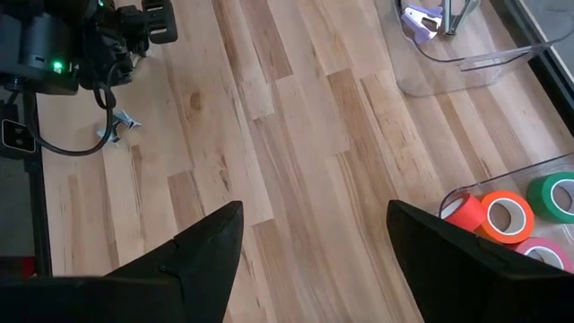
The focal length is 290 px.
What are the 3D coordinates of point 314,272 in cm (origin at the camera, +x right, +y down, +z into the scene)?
(2.8, 14.0, 36.7)

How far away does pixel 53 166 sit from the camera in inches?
17.02

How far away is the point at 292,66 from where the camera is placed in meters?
0.439

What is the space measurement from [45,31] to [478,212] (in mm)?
461

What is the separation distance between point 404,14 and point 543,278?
1.467 ft

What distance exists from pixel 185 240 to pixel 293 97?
0.373 meters

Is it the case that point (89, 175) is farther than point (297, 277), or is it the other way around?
point (89, 175)

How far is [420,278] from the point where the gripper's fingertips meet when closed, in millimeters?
40

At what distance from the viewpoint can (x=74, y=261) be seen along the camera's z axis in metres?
0.395

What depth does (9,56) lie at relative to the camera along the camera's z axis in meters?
0.241

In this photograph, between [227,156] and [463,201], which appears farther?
[227,156]

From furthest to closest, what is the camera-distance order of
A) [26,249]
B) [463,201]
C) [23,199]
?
1. [26,249]
2. [23,199]
3. [463,201]

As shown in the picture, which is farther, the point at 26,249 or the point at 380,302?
the point at 26,249

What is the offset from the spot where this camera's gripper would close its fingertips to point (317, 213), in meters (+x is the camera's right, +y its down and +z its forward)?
(0.024, 0.051, 0.275)

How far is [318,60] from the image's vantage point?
438 mm

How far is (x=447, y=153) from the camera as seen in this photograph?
15.31 inches

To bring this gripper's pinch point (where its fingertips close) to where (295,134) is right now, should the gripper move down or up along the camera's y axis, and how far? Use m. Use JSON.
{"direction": "up", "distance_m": 0.057}

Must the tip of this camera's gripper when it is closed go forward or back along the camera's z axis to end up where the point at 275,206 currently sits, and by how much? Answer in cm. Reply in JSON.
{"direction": "forward", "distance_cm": 28.2}

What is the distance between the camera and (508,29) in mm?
421

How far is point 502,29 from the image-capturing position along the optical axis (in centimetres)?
42.5

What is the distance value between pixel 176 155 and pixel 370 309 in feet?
1.089

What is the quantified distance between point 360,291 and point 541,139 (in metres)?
0.312

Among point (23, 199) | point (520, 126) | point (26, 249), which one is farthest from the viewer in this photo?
point (26, 249)

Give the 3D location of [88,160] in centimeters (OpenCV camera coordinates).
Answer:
(-30.5, -0.2, 43.0)

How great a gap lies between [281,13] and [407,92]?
23.5 centimetres

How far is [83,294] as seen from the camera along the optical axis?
0.115 feet

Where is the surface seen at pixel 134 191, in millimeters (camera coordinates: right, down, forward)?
(-225, 43, 412)
